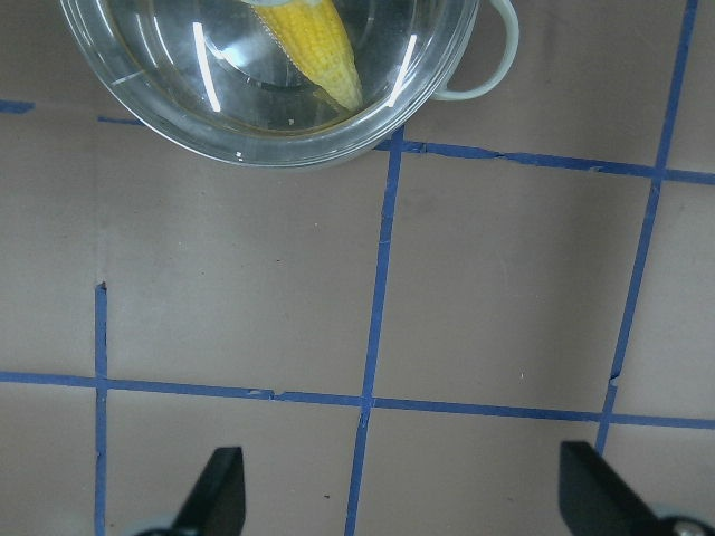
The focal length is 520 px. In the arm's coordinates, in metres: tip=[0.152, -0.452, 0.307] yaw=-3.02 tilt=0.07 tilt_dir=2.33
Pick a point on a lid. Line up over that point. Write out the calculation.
Lid: pixel (261, 83)
Spot straight below the gripper: (359, 281)
Offset right in the picture ≈ -0.074 m
Offset up in the picture ≈ 0.166 m
Picture right, in the arm's axes = (cos(yaw), sin(yaw)) = (cos(-3.02), sin(-3.02)) = (-0.993, -0.121)
Picture up, in the arm's axes = (-sin(yaw), cos(yaw)) = (0.121, -0.993)
Move = offset right × picture right + offset up × picture up = -0.074 × (-0.993, -0.121) + 0.166 × (0.121, -0.993) = (0.094, -0.156) m
Goal = tip + move = (0.152, -0.452) + (0.094, -0.156) = (0.246, -0.608) m
Length of the move = √(0.094² + (-0.156)²) = 0.182 m
Lined up already (within 0.02 m)? 0.182 ≥ 0.02, so no
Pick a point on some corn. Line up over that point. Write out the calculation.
Corn: pixel (306, 27)
Spot straight below the gripper: (359, 281)
Offset right in the picture ≈ -0.035 m
Offset up in the picture ≈ 0.188 m
Picture right, in the arm's axes = (cos(yaw), sin(yaw)) = (cos(-3.02), sin(-3.02)) = (-0.993, -0.121)
Picture up, in the arm's axes = (-sin(yaw), cos(yaw)) = (0.121, -0.993)
Move = offset right × picture right + offset up × picture up = -0.035 × (-0.993, -0.121) + 0.188 × (0.121, -0.993) = (0.058, -0.182) m
Goal = tip + move = (0.152, -0.452) + (0.058, -0.182) = (0.210, -0.634) m
Length of the move = √(0.058² + (-0.182)²) = 0.191 m
Lined up already (within 0.02 m)? 0.191 ≥ 0.02, so no
